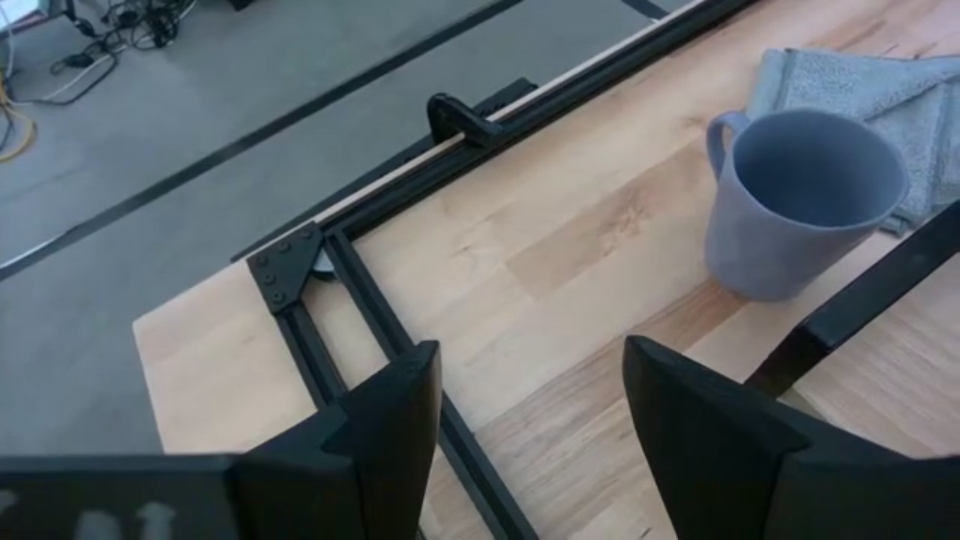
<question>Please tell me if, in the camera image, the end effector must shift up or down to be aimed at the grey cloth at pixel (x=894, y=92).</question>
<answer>up</answer>
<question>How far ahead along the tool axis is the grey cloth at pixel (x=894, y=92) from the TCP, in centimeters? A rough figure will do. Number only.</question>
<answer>31</answer>
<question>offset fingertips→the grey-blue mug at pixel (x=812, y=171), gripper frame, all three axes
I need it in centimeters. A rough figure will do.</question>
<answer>right by 20, up by 1 and forward by 21</answer>
